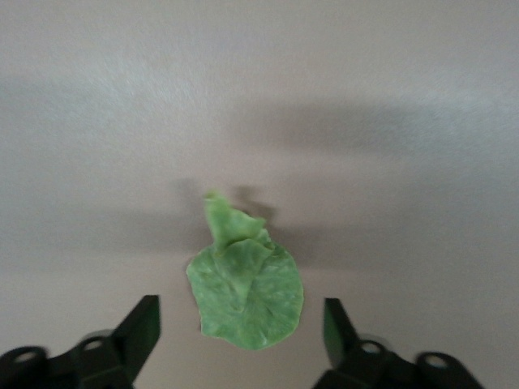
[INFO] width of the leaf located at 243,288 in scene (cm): 9
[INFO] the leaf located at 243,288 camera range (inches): 10
